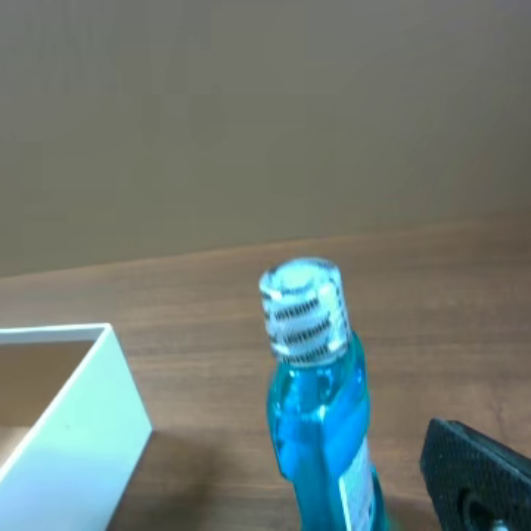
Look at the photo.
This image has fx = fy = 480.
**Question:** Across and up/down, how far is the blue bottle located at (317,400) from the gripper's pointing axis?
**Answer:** right by 40 mm, down by 47 mm

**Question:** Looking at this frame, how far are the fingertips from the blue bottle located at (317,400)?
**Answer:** 91 mm

